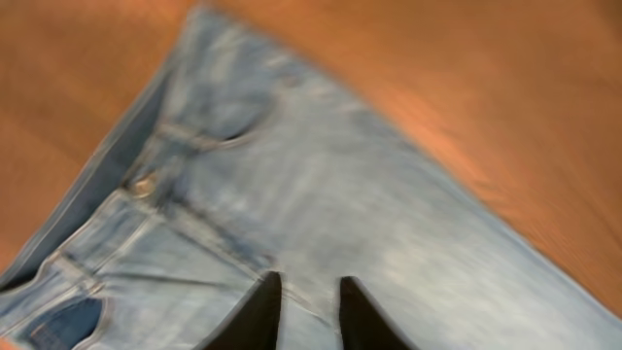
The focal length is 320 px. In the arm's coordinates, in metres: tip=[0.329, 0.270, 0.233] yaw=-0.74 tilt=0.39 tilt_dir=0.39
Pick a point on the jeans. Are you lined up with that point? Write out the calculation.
Jeans: pixel (251, 176)
Going straight down, the gripper lands at: (271, 183)
Offset right in the image ≈ -0.021 m
Offset up in the image ≈ 0.008 m
Image right, in the arm's axes = (cos(yaw), sin(yaw)) = (cos(-0.74), sin(-0.74)) = (0.738, -0.674)
Image up, in the arm's axes = (-sin(yaw), cos(yaw)) = (0.674, 0.738)
Move = offset right * image right + offset up * image up = -0.021 * (0.738, -0.674) + 0.008 * (0.674, 0.738) = (-0.010, 0.020) m
New position = tip + move = (0.329, 0.270) + (-0.010, 0.020) = (0.319, 0.290) m
Distance to move = sqrt((-0.010)^2 + 0.020^2) = 0.022 m
Lined up (within 0.02 m)? 0.022 >= 0.02, so no
